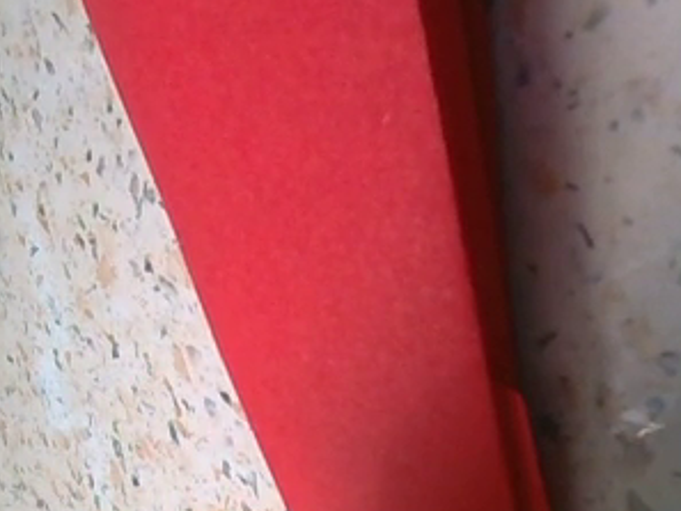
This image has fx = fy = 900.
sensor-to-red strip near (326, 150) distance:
75 mm.
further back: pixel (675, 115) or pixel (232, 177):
Pixel (232, 177).
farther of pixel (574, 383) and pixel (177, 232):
Pixel (177, 232).
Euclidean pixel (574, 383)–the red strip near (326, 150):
28 mm.
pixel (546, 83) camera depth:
63 mm.
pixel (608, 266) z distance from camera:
62 mm.
